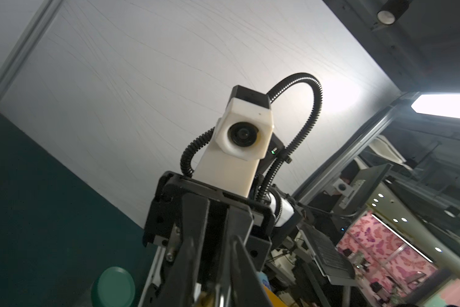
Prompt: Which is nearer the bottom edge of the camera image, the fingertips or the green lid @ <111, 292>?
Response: The green lid @ <111, 292>.

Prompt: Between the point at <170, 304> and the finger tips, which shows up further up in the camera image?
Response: The finger tips.

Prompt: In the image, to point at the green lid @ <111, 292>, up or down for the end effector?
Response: down

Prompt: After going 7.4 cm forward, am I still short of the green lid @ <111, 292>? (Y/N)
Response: Y.

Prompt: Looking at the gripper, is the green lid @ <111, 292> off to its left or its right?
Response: left

